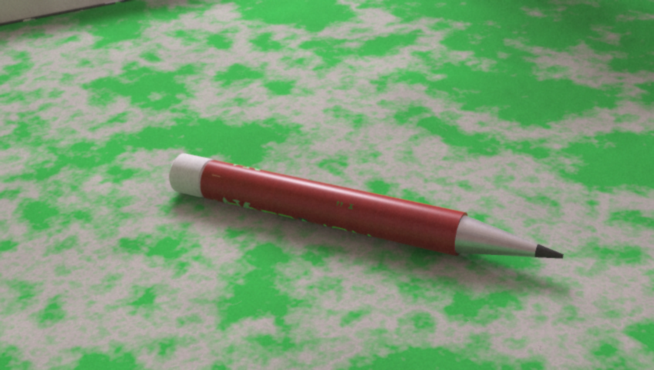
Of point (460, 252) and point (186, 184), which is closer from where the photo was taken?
point (460, 252)

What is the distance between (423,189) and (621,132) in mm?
85

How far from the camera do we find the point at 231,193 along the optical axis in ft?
0.966

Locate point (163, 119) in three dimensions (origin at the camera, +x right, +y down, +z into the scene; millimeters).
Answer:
(-66, -26, 361)

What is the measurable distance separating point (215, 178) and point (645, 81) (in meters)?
0.189

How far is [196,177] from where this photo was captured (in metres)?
0.299

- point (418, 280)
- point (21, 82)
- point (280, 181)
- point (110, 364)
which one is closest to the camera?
point (110, 364)

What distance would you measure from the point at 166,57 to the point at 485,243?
0.212 meters

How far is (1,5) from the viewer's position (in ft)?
1.515

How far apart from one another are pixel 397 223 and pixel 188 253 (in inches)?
2.62

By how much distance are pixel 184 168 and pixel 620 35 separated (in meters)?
0.223

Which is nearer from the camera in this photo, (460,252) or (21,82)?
(460,252)

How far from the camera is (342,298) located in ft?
0.842

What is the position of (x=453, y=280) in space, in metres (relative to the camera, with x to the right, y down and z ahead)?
(0.037, 0.028, 0.261)

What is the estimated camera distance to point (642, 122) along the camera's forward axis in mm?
338

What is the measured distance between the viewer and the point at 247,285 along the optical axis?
0.264m

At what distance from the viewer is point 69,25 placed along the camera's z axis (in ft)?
1.511

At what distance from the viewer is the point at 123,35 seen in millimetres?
443

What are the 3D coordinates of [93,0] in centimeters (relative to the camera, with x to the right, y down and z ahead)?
(-12.6, -10.0, 48.1)

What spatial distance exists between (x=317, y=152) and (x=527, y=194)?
3.13 inches

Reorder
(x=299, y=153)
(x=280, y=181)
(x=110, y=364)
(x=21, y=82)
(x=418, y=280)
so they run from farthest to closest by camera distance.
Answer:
(x=21, y=82) → (x=299, y=153) → (x=280, y=181) → (x=418, y=280) → (x=110, y=364)

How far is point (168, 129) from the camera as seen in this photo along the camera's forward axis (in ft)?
1.161
